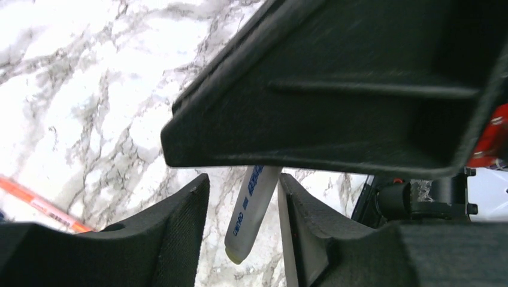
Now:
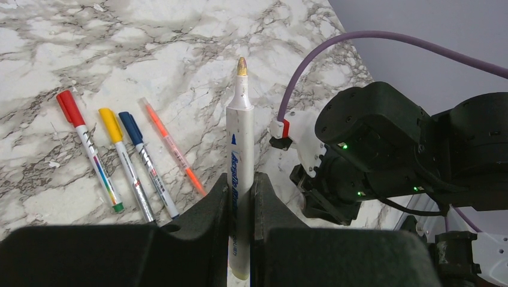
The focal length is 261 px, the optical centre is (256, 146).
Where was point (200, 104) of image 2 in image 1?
[68, 143]
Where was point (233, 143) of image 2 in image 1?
moved
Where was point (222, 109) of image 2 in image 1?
[100, 135]
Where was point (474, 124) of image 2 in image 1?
moved
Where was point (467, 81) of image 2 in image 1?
out of view
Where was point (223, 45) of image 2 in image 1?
[77, 54]
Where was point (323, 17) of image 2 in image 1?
out of view
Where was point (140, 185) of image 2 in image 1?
hidden
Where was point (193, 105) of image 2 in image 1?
[60, 147]
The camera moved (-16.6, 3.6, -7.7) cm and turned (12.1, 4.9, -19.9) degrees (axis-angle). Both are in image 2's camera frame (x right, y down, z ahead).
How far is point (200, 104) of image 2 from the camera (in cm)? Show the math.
Match in image 1: (68, 143)
Lens distortion: small
Without the rotation = (68, 143) rotated by (-12.1, -4.9, 19.9) degrees = (37, 127)
Disparity in x = 37 - 200 = -163 px
Pixels from centre = 37 - 256 = -219 px
Depth = (focal length * move right - pixels from centre * move ahead) / disparity = (261 * (-16.6) - (-219) * (-7.7)) / (-163) = (-4332.6 - 1686.3) / (-163) = -6018.9 / (-163) = 36.9 cm
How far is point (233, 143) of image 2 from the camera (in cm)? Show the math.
Match in image 1: it moved, so can't triangulate
Depth: about 11.1 cm
